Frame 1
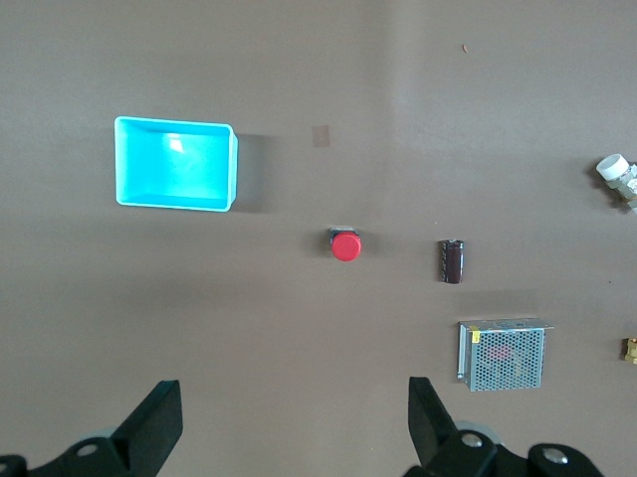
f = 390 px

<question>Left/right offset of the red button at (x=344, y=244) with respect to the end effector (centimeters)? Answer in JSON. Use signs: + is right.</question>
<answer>{"right_cm": 4.0}</answer>
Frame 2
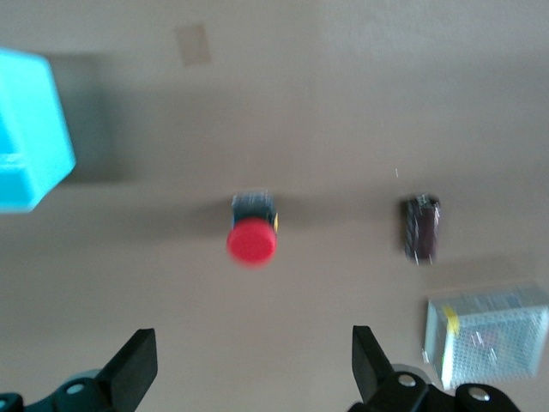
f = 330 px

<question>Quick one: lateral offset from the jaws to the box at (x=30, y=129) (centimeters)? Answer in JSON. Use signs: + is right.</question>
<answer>{"right_cm": -16.6}</answer>
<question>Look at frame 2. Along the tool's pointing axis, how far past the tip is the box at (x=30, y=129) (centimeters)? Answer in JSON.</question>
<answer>{"value_cm": 8.1}</answer>
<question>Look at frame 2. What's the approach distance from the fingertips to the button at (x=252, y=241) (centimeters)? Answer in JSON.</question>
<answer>{"value_cm": 9.0}</answer>
